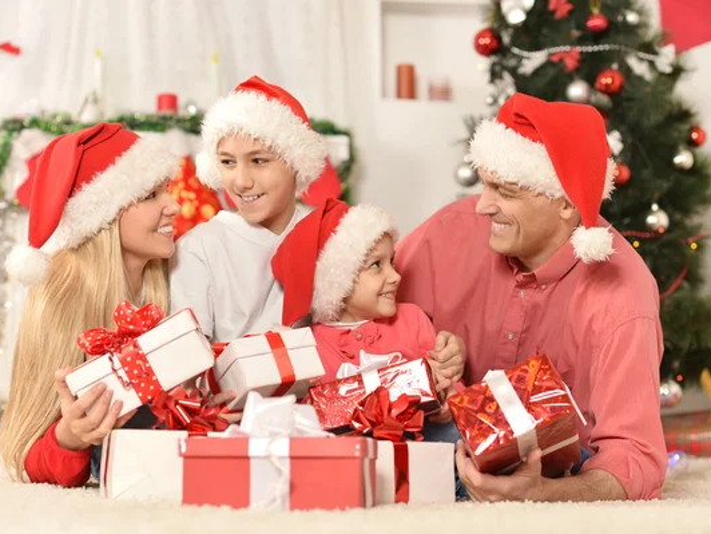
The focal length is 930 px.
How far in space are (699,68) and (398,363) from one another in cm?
290

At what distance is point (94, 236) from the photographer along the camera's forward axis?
7.83 feet

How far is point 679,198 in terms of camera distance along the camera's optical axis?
12.9ft

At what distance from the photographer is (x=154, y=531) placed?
4.65ft

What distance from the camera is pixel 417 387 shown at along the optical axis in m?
2.05

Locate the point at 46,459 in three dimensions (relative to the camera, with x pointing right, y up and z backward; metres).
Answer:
(-0.71, -0.44, -2.11)

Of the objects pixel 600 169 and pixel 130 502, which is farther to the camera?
pixel 600 169

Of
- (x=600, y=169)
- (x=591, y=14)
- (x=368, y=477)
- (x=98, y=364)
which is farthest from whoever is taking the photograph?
(x=591, y=14)

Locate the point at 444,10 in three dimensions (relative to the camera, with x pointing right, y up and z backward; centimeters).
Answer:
(50, 143, -521)

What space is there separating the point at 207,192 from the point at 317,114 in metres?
0.84

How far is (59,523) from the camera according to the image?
1.48 meters

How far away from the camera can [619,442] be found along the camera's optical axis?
2.09 metres

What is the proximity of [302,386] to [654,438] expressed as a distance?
0.81 m

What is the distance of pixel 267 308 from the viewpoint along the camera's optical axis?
2.60 m

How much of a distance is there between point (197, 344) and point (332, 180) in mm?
2445

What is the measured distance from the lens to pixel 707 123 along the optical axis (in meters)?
4.33

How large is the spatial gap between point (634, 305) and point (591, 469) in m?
0.43

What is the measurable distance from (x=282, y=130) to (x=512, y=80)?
5.62 feet

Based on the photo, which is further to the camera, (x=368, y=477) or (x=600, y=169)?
(x=600, y=169)

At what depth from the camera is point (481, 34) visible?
3.99 metres

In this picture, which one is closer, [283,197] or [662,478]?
[662,478]

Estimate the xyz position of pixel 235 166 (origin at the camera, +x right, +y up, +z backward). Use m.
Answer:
(-0.34, 0.28, -2.60)

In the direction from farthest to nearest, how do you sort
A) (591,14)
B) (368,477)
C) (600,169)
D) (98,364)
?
(591,14) > (600,169) > (98,364) > (368,477)
